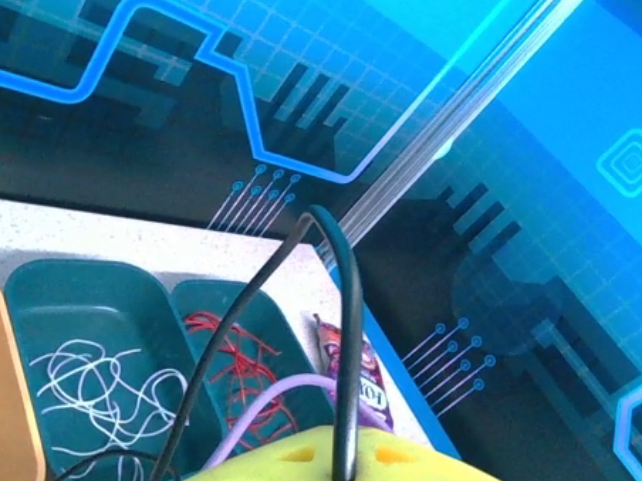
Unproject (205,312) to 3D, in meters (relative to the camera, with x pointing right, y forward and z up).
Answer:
(-0.145, 0.697, -0.091)

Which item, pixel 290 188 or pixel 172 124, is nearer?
pixel 172 124

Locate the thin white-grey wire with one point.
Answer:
[97,390]

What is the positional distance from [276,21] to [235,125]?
0.492 feet

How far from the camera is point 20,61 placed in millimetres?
551

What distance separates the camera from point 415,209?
0.977m

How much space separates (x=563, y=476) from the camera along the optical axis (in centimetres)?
76.2

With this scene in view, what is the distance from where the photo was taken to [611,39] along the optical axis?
78.2cm

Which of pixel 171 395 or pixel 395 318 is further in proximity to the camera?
pixel 395 318

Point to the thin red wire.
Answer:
[245, 355]

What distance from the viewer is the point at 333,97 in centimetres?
79.1

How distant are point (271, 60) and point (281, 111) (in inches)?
3.35

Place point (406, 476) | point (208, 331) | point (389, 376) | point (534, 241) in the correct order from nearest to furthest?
1. point (406, 476)
2. point (208, 331)
3. point (534, 241)
4. point (389, 376)

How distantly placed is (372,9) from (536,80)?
0.308 m

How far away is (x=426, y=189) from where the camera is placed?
0.966 metres

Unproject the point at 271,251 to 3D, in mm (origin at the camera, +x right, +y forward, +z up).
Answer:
(-82, 933, -19)

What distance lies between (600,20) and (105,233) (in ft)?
2.475

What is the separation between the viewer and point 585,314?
76.9 centimetres

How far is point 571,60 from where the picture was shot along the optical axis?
0.819 meters
